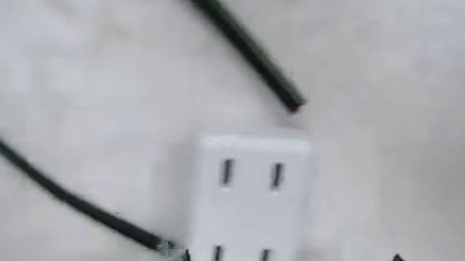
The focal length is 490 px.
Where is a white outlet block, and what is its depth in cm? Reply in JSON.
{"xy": [248, 234], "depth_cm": 13.1}
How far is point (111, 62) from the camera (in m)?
0.132
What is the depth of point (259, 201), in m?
0.128
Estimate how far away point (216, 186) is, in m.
0.127
